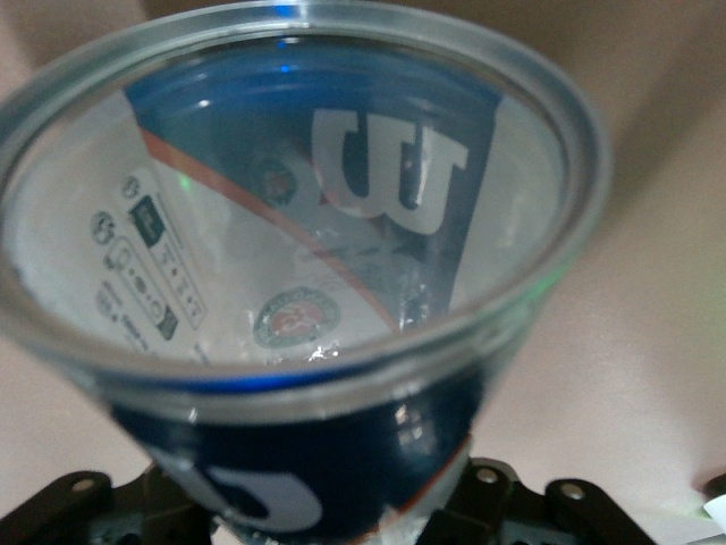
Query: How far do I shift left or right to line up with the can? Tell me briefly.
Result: 0.5 inches to the left to line up with the can.
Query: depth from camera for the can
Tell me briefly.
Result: Estimated at 5.4 inches.
